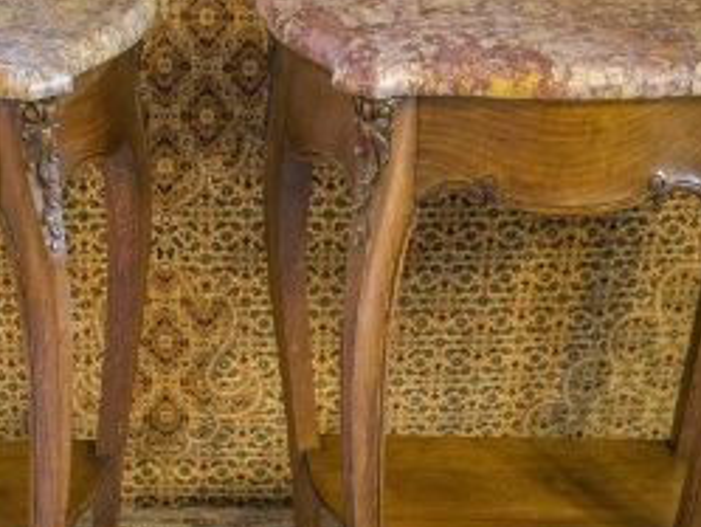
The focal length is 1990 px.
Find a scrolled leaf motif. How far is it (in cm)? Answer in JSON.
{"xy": [46, 170], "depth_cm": 190.7}
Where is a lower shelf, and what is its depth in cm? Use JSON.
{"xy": [519, 500], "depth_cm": 229.4}
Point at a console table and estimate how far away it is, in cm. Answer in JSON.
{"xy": [556, 159], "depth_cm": 190.7}
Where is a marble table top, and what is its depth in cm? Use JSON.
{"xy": [556, 40], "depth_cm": 190.3}
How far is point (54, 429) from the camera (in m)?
2.039
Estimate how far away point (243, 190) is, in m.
2.394
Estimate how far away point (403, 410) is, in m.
2.549
